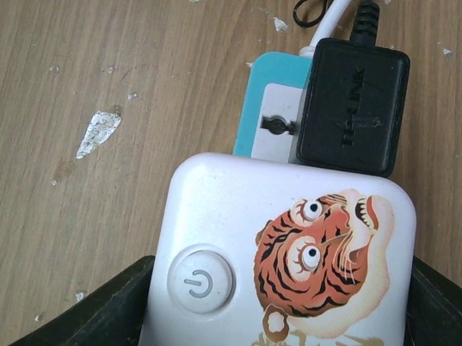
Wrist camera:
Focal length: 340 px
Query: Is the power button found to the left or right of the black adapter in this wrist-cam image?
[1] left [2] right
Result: 1
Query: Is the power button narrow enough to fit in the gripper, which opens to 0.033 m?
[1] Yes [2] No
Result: 1
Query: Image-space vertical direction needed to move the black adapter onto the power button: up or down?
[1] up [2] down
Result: 2
